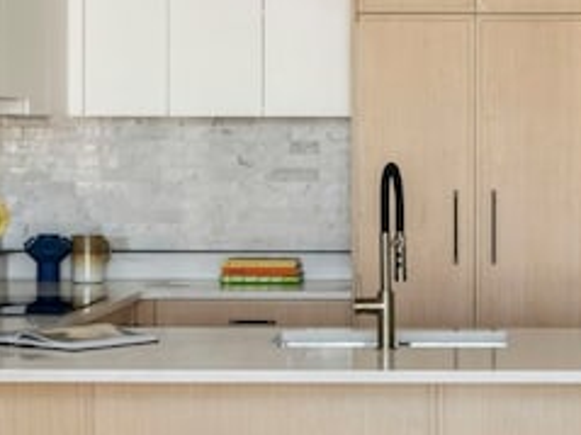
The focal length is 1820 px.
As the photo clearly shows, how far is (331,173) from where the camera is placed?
686cm

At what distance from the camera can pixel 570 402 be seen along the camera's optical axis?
172 inches

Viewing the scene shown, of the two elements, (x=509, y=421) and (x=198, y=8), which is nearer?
(x=509, y=421)

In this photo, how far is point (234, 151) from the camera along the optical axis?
6905mm

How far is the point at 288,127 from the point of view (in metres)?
6.86

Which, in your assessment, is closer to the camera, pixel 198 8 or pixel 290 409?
pixel 290 409

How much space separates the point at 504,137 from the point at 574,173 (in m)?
0.27

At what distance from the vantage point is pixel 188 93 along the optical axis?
6557mm

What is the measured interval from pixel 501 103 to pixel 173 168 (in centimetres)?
142

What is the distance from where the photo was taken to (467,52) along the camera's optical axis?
20.1 ft

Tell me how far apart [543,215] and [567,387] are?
1.83 m

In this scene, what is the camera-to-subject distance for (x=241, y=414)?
175 inches

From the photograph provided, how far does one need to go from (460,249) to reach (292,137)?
3.23ft

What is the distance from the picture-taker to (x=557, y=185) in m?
6.12

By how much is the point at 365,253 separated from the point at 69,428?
196cm

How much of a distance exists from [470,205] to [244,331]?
141 centimetres

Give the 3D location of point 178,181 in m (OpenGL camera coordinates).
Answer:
(-0.42, 0.14, -6.93)

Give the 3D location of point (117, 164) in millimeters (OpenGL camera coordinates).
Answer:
(-648, 201, -6965)

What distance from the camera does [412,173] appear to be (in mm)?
6180

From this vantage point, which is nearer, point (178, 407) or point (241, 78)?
point (178, 407)

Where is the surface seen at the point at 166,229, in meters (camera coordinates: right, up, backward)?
(-0.47, -0.05, -6.94)
